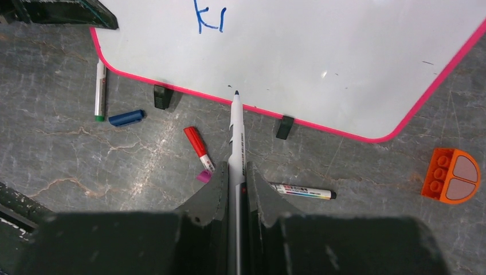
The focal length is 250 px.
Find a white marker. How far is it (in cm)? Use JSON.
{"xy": [100, 67], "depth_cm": 30.9}
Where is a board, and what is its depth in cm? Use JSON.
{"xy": [340, 64], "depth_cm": 22.9}
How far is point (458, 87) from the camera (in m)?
0.313
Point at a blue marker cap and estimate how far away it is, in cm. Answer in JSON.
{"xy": [130, 117], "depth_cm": 30.8}
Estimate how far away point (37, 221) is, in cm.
32.1
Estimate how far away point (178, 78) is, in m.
0.285
